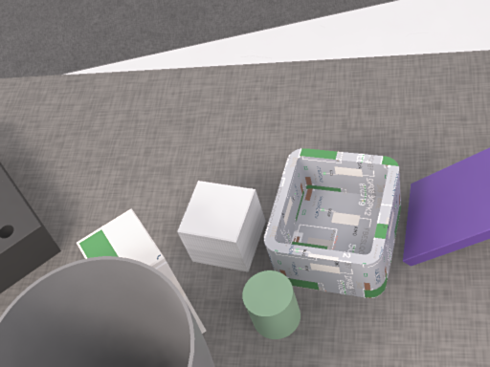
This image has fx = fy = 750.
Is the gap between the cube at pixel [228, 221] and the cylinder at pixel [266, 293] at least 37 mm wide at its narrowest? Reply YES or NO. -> NO
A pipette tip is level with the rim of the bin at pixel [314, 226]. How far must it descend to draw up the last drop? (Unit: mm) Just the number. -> 35
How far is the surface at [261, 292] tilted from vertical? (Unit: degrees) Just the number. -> 90
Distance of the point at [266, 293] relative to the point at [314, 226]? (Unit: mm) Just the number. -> 68
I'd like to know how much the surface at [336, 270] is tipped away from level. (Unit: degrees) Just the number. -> 90
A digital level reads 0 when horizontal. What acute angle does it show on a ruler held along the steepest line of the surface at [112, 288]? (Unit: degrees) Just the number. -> 87
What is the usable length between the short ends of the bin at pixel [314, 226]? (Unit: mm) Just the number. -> 62
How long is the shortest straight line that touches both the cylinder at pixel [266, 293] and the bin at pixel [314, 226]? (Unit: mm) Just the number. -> 7
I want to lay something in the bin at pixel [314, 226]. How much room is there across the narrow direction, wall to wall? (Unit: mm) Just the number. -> 56
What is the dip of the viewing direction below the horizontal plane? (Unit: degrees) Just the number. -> 53
